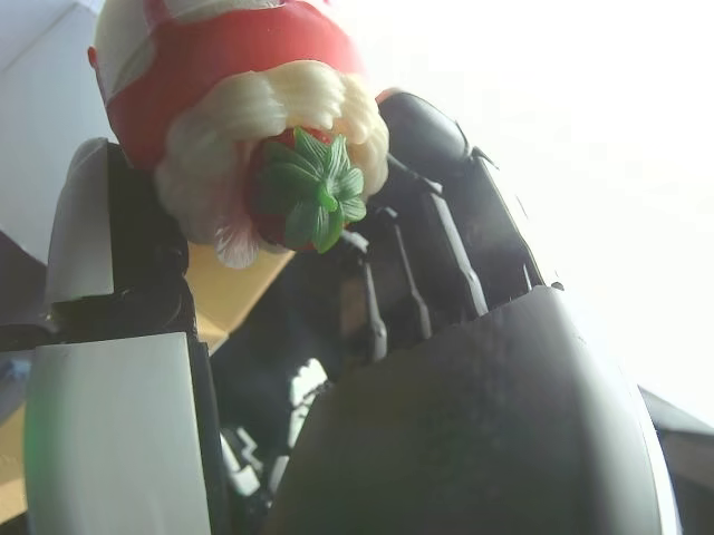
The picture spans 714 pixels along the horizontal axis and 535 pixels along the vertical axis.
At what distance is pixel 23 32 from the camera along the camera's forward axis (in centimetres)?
22.4

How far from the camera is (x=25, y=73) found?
227 millimetres

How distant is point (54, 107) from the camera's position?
0.733 ft

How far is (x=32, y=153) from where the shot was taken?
21.7 cm

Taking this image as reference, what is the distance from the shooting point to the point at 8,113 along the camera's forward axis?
0.221 meters

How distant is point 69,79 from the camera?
227 mm

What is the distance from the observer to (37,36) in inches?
9.08
